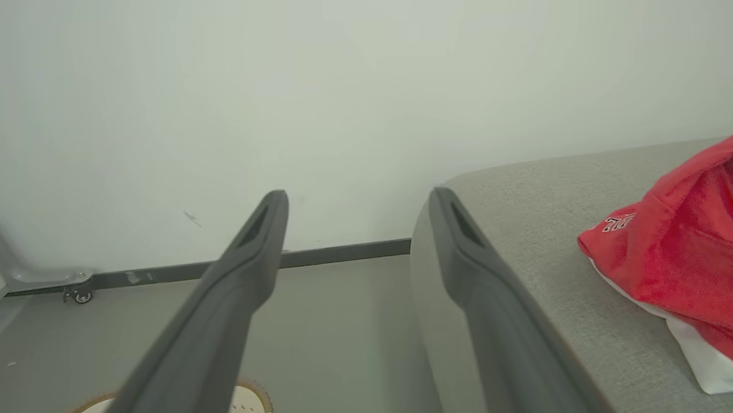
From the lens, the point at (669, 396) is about 23.3 centimetres away.
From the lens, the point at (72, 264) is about 86.0 centimetres away.
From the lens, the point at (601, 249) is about 28.2 centimetres away.
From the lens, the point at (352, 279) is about 88.0 centimetres away.
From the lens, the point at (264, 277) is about 8.9 centimetres away.
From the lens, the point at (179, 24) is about 63.9 centimetres away.
